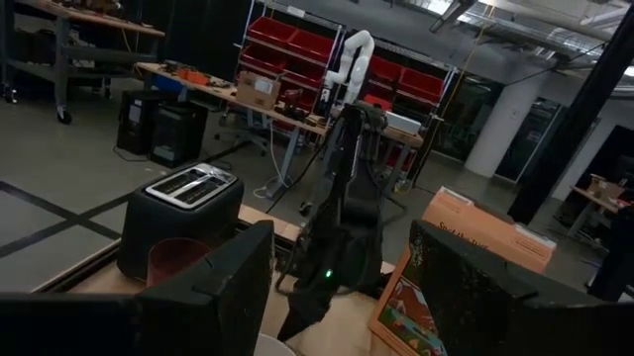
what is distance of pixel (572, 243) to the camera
about 4815 millimeters
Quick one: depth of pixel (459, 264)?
about 77 millimeters
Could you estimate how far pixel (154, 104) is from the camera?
about 2921 millimeters
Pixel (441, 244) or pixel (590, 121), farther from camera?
pixel (590, 121)
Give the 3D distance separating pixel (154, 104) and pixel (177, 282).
about 3300 millimeters
